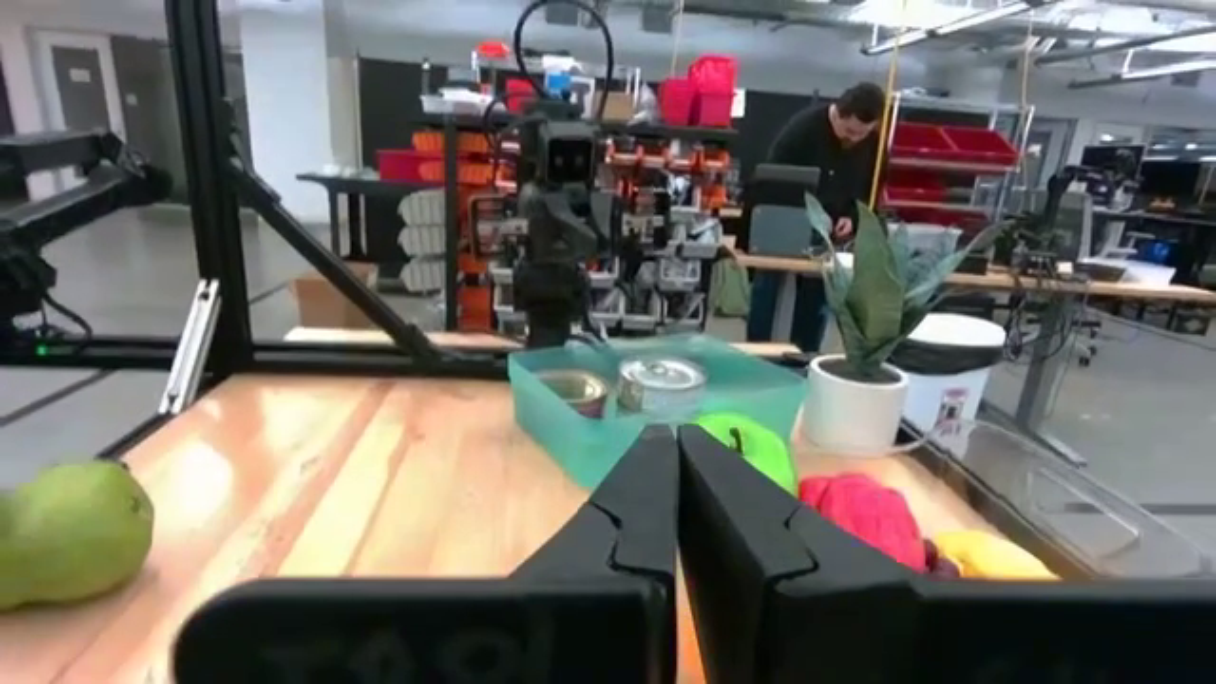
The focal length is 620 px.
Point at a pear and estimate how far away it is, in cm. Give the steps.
Pixel: (78, 512)
Edges: (64, 464), (82, 600)
Apparent size = √((82 − 64)² + (600 − 464)²) = 137 px
Physical size ≈ 7.8 cm
Depth = focal length × physical size / apparent size = 620 × 7.8 / 137 = 35.3 cm
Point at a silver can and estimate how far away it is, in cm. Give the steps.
Pixel: (660, 390)
Edges: (618, 388), (703, 388)
Apparent size = 703 − 618 = 85 px
Physical size ≈ 8.0 cm
Depth = focal length × physical size / apparent size = 620 × 8.0 / 85 = 58.4 cm
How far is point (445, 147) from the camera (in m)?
2.531
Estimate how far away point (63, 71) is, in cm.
406.9
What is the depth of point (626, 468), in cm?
8.5
